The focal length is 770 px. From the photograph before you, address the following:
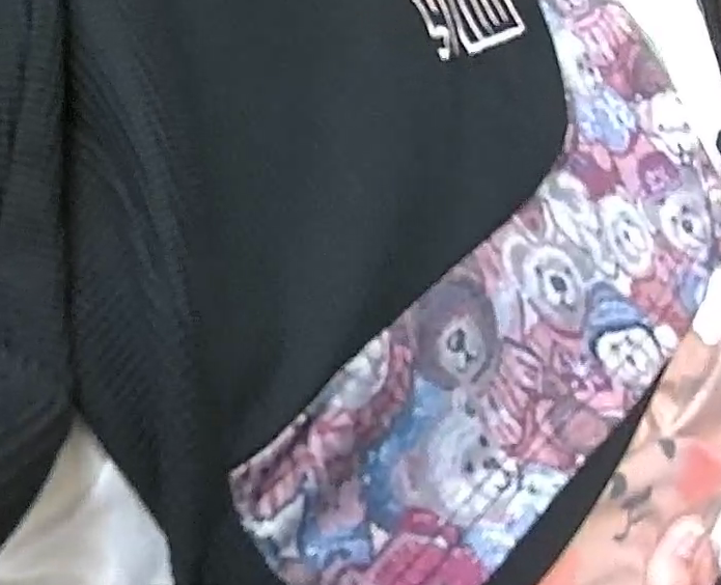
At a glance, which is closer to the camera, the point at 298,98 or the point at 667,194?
the point at 298,98

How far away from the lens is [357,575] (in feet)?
0.65

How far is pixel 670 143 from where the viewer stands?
0.36 meters

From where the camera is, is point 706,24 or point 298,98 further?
point 706,24

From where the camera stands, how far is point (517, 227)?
0.27 metres

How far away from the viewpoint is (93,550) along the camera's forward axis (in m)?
0.15

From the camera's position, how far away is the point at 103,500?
0.16 metres

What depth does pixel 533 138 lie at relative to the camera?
28.8 centimetres

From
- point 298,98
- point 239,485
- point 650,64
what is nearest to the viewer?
point 239,485

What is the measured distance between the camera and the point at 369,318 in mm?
215

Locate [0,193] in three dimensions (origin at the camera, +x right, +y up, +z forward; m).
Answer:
(-0.071, 0.022, 0.141)

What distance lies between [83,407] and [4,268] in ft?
0.12

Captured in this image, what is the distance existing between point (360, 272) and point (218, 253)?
0.156 feet

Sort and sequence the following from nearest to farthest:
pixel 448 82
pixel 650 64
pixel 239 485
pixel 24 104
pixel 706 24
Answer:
1. pixel 24 104
2. pixel 239 485
3. pixel 448 82
4. pixel 650 64
5. pixel 706 24

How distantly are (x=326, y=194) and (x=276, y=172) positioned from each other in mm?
17

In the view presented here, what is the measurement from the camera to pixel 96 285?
6.19 inches

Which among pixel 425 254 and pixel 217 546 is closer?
pixel 217 546

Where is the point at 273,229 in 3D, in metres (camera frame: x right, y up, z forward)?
(-0.022, 0.016, 0.198)

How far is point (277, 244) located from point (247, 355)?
0.105 feet

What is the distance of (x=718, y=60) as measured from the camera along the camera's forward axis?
44.4 cm

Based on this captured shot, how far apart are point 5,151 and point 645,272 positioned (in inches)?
10.19

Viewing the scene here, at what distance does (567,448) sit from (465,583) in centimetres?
6.4

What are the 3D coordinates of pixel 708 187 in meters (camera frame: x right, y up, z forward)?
(0.183, 0.060, 0.369)
